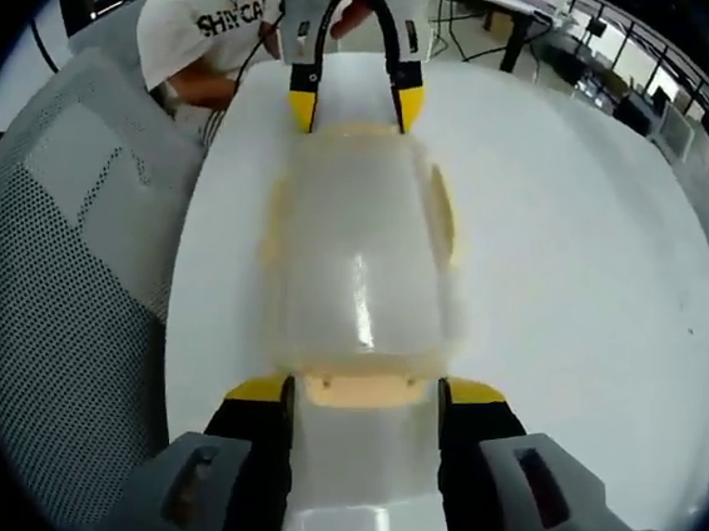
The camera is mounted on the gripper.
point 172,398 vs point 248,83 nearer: Point 172,398.
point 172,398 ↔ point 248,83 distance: 14 inches.
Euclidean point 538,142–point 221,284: 14 inches.
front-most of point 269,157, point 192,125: Point 269,157.
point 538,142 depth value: 9 inches.
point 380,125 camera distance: 9 inches.
